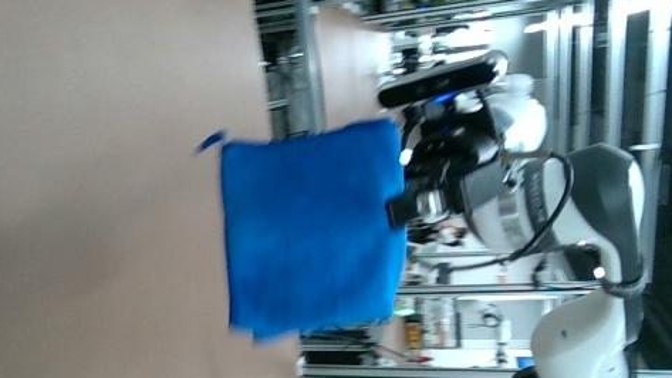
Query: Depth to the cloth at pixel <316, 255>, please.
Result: Looks like 45.4 cm.
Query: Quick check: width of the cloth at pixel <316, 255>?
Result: It measures about 13.4 cm.
